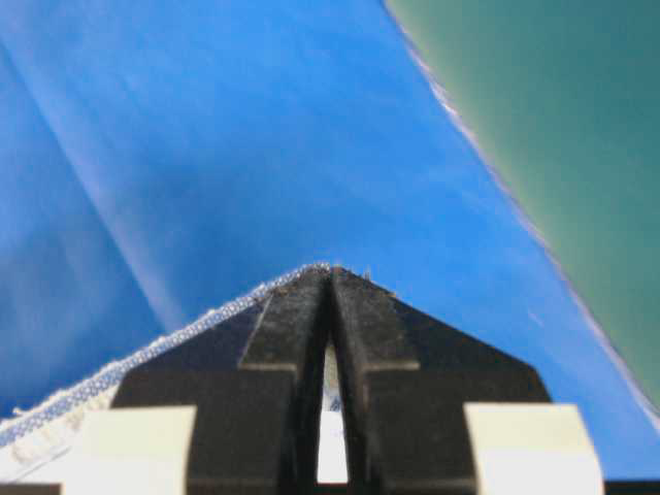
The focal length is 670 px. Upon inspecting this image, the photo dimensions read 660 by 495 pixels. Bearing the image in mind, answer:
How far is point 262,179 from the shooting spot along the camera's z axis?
0.304 meters

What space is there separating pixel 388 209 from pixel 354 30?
93 mm

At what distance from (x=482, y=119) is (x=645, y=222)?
0.094 m

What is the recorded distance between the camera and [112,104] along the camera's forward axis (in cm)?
30.3

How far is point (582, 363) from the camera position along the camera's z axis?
12.02 inches

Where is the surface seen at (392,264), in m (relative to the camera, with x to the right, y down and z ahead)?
(0.030, 0.003, 0.303)

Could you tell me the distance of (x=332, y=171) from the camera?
310 millimetres

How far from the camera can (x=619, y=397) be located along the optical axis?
0.998ft

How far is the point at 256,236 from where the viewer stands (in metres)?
0.298

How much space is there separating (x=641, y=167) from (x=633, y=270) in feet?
0.175

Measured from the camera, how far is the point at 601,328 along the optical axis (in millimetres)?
311

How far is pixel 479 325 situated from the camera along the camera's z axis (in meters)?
0.303

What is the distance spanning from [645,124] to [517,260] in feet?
0.335

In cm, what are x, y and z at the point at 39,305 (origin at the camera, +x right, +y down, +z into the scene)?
(-11.9, 2.0, 27.8)

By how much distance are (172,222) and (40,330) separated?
70mm

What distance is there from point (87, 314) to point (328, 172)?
0.402 ft

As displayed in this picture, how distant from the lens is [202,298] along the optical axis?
0.944 feet

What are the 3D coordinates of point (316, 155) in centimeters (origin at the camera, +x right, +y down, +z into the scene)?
(-0.5, -4.7, 31.1)
